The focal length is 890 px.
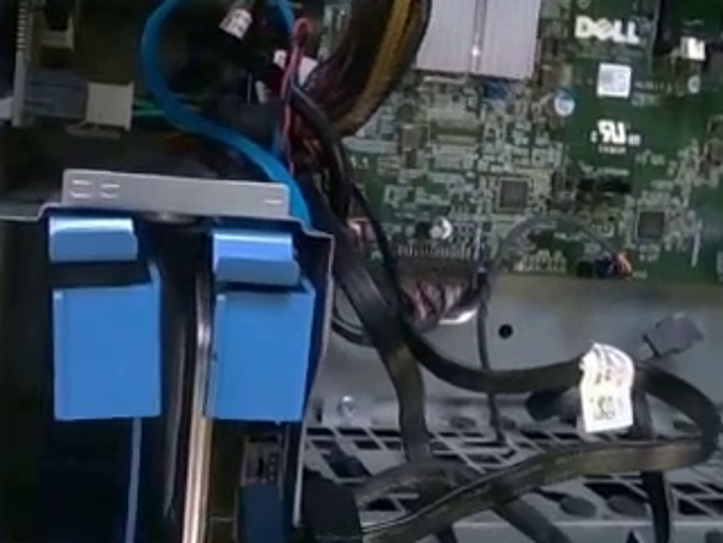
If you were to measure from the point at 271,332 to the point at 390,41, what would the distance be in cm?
9.8

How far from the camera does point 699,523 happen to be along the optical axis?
0.286 meters

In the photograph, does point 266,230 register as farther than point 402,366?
No

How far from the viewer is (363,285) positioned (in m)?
0.221

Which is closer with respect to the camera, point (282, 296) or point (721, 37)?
point (282, 296)

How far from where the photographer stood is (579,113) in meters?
0.343

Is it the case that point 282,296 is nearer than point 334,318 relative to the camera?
Yes

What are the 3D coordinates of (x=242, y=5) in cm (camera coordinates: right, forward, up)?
(-3.1, 23.1, 7.0)

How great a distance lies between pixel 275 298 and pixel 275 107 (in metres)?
0.069

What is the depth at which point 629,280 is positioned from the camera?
370 mm

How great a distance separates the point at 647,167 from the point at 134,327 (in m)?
0.245

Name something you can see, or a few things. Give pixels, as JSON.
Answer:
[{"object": "perforated bracket", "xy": [561, 492]}]

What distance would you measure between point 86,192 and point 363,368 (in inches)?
7.71

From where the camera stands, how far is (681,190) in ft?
1.189

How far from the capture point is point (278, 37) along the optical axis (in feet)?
0.744

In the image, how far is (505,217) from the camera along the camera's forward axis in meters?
0.341

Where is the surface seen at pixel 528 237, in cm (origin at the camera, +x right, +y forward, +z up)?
(6.1, 34.5, 1.3)

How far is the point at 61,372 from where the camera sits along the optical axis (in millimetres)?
166
